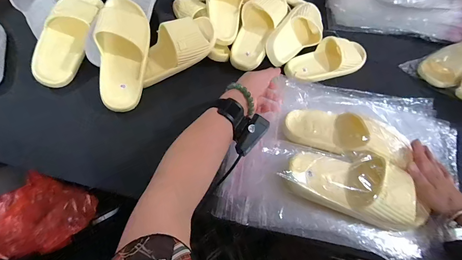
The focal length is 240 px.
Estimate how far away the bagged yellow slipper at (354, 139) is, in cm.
48.7
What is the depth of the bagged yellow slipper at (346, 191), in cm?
42.7
